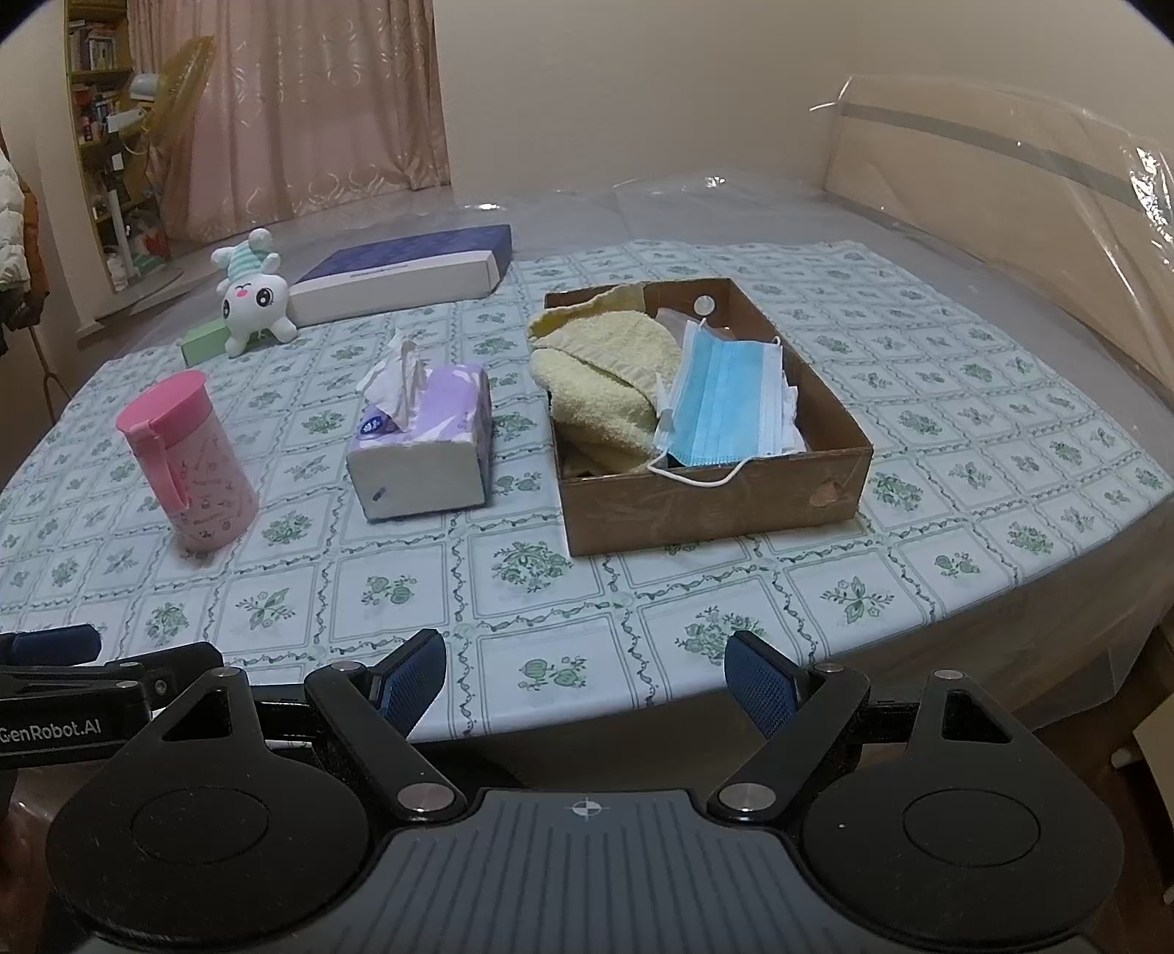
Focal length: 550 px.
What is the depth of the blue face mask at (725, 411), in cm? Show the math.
Physical size ≈ 9.7 cm
Edges: (667, 396), (793, 429)
Apparent size = √((793 - 667)² + (429 - 396)²) = 130 px
Distance = focal length × physical size / apparent size = 550 × 9.7 / 130 = 41.0 cm
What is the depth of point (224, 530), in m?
0.41
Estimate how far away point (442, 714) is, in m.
0.29
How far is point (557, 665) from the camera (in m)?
0.31
